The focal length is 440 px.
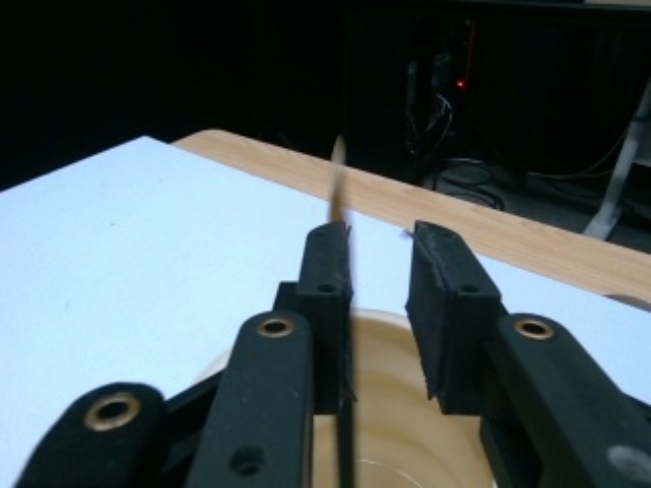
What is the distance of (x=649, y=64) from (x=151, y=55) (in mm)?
1483

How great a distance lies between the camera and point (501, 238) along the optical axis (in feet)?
1.231

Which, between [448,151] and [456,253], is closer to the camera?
[456,253]

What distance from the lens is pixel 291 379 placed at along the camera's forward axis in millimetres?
59

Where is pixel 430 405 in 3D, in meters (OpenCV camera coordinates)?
(0.039, 0.059, 0.161)

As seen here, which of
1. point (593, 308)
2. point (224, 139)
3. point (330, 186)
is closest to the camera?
point (593, 308)

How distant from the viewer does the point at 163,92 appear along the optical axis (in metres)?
1.260

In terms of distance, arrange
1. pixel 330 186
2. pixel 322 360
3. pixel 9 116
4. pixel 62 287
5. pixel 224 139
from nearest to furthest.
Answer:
pixel 322 360 < pixel 62 287 < pixel 330 186 < pixel 224 139 < pixel 9 116

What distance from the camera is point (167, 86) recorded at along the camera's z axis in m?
1.261

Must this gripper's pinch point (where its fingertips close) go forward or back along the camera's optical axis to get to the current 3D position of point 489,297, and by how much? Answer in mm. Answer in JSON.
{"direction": "back", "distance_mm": 36}

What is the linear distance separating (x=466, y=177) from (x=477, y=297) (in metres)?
1.914

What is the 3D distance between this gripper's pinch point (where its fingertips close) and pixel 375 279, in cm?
20.3

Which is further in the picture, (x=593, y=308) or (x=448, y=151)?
(x=448, y=151)

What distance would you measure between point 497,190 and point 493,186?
1.46 inches

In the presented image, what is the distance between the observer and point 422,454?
17.9 centimetres

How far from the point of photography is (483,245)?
1.212 feet

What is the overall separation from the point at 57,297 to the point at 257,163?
0.266 m

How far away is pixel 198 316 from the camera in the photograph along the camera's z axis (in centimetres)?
29.7

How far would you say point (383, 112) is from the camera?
1497 millimetres

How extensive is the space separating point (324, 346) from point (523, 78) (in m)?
1.733

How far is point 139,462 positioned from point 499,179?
1.983 metres

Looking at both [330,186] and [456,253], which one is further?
[330,186]

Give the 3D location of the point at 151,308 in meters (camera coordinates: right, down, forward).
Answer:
(-0.119, 0.044, 0.307)

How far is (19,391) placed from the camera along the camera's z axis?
258 millimetres

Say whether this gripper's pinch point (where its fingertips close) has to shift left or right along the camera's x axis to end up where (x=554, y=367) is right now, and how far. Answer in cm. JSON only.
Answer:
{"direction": "right", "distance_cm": 1.9}

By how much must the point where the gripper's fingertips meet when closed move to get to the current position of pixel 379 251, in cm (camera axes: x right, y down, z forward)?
(2.9, -0.1, 22.8)

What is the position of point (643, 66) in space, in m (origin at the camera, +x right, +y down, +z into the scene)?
(0.997, -0.558, 1.336)
